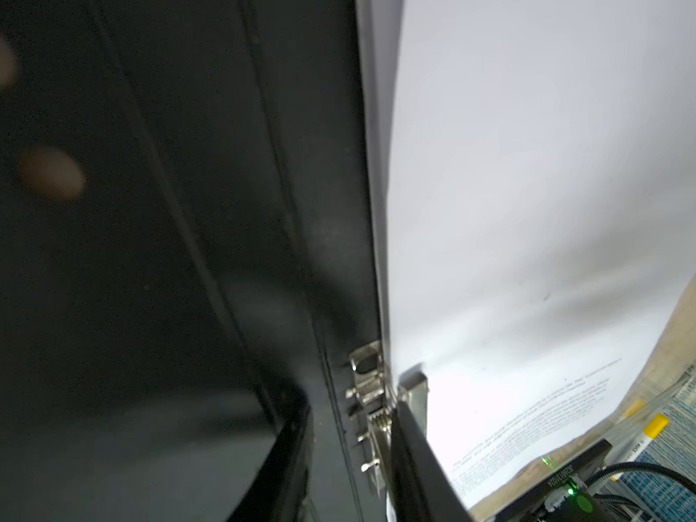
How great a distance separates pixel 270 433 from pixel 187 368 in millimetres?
39

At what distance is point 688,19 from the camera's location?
7.7 cm

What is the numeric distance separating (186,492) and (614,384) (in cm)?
32.4

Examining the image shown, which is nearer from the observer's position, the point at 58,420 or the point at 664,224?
the point at 58,420

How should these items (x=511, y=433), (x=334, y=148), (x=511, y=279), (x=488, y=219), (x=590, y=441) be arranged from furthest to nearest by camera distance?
(x=590, y=441)
(x=511, y=433)
(x=511, y=279)
(x=488, y=219)
(x=334, y=148)

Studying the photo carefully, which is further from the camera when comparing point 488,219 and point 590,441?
point 590,441

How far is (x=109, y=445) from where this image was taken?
7.7 centimetres

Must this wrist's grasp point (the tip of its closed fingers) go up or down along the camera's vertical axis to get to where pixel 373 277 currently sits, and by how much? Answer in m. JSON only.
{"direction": "up", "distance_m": 0.045}

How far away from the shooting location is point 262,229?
65 mm

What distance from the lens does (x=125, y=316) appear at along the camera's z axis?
6.3 centimetres

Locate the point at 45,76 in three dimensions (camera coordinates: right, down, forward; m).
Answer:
(-0.043, -0.025, 0.043)

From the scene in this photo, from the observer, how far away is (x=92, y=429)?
0.239 ft

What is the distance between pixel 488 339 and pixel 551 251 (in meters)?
0.041

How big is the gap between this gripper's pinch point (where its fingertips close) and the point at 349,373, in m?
0.014

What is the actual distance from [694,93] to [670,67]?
2.3 cm

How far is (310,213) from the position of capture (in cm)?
6.7

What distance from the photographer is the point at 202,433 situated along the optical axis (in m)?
0.087

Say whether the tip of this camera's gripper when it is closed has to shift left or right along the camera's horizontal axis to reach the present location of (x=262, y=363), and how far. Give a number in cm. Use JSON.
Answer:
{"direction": "left", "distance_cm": 2.7}

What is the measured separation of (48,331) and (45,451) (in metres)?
0.032

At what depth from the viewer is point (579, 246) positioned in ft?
0.358

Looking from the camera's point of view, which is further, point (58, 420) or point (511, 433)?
point (511, 433)

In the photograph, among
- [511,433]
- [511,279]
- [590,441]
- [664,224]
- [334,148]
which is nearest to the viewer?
[334,148]

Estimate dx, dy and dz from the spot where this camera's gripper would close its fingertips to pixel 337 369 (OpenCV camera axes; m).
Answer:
(-0.007, -0.016, 0.000)

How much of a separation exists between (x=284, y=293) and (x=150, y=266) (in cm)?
2.8

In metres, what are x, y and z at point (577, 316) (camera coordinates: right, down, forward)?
(0.118, 0.027, 0.145)

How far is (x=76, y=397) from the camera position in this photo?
0.068 meters

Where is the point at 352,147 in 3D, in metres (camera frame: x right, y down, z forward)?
(0.001, -0.022, 0.061)
